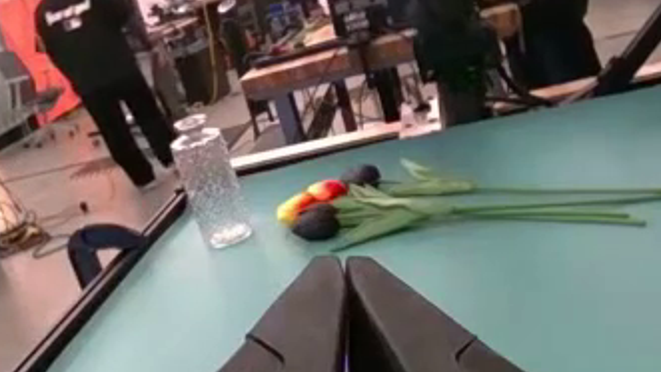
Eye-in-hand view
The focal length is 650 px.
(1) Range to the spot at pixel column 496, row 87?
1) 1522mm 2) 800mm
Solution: 2
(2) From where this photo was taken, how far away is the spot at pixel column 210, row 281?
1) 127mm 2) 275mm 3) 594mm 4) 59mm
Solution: 3
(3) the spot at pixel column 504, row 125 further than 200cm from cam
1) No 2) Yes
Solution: 1
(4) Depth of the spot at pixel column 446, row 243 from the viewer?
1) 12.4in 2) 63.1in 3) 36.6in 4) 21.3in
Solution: 4
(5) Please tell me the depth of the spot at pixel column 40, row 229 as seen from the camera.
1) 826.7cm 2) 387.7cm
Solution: 2
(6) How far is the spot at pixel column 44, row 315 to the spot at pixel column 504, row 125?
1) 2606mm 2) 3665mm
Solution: 1
